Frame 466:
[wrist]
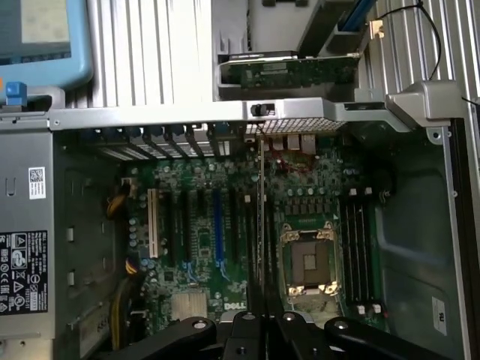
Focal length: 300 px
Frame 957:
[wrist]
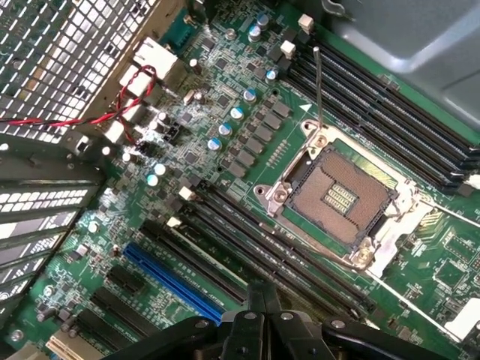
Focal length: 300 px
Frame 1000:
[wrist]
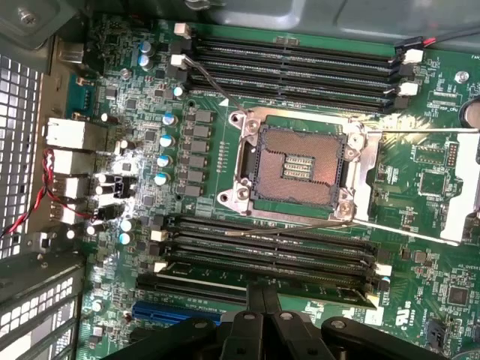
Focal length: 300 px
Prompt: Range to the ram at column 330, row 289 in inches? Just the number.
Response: 7.7

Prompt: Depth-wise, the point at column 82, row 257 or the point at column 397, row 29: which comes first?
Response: point at column 397, row 29

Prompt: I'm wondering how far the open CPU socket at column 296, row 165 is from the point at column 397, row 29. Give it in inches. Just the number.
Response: 4.1

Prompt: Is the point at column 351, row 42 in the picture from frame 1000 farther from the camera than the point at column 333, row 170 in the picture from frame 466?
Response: No.

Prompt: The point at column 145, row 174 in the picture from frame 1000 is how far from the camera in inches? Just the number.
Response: 8.3

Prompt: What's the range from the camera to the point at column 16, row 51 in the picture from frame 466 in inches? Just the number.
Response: 14.8

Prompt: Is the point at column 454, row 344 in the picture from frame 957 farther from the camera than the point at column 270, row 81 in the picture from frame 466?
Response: No.

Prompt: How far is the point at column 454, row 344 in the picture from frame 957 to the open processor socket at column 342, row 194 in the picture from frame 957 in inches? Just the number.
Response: 5.0

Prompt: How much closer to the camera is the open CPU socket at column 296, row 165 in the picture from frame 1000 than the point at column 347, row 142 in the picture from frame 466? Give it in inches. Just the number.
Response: 6.6

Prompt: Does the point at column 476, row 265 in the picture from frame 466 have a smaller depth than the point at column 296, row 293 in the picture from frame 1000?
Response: No.

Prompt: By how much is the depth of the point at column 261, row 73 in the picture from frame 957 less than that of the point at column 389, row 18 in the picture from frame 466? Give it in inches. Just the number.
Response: 8.8

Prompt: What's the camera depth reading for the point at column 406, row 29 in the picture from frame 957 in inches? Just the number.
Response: 6.5

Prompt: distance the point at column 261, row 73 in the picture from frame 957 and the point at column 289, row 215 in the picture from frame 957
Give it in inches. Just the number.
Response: 4.0

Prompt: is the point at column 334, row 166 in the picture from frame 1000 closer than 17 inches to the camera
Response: Yes.

